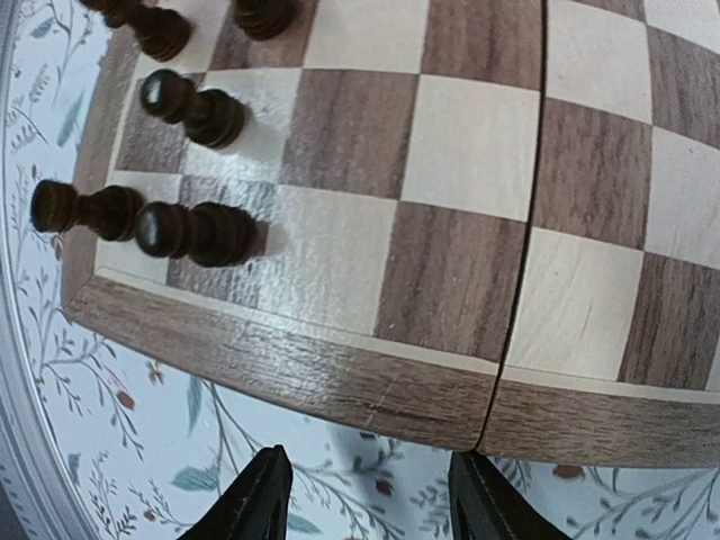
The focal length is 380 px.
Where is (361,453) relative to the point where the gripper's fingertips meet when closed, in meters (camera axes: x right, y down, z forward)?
(-0.001, 0.007, 0.019)

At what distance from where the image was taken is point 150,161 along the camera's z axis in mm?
90

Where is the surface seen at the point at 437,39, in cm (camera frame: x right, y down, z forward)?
(1.7, -5.2, 7.6)

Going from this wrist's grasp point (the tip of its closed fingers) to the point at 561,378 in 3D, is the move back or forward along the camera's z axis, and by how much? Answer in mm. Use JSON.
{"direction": "back", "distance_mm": 22}

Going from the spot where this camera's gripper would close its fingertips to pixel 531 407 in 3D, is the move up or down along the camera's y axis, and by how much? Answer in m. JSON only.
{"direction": "up", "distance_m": 0.022}

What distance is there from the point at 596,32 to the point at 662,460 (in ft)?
0.348

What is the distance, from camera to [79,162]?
0.096 m

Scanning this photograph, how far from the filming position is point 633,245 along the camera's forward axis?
0.068 metres

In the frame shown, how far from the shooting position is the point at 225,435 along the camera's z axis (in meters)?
0.123

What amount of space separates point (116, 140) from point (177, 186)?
31 millimetres

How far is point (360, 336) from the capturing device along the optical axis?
0.080 m

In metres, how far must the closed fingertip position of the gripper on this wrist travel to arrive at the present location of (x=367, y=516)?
0.039

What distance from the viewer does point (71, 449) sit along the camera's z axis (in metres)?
0.145

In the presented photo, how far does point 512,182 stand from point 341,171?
1.42 inches

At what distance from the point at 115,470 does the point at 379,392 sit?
5.92 inches

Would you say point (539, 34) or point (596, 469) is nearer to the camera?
point (539, 34)

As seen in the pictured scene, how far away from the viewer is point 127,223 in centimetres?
8.6

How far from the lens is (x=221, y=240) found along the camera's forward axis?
7.7 centimetres

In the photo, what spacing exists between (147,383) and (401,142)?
127 millimetres

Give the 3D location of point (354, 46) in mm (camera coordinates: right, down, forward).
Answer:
(-2, -51, 80)

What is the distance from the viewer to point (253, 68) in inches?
3.30

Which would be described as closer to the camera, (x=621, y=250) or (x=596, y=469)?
(x=621, y=250)

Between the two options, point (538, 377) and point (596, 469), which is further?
point (596, 469)

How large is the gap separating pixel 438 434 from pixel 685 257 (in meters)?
0.070

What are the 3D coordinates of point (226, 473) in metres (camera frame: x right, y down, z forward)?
(-0.051, 0.077, 0.123)
